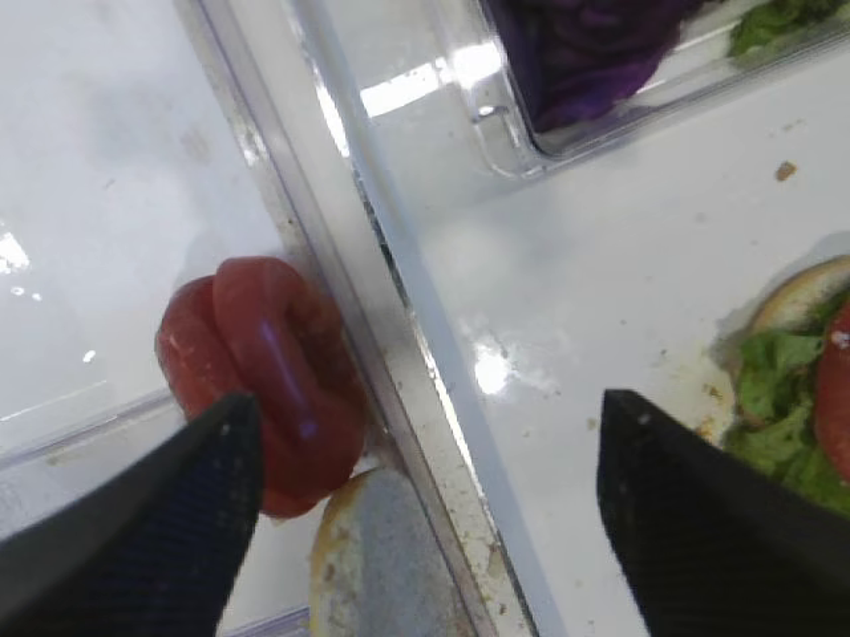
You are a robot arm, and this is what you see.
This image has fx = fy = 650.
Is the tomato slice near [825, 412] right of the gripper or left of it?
right

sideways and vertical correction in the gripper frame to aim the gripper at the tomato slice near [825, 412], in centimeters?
right 12.9 / down 4.5

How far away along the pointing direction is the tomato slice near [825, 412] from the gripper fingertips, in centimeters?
7.9

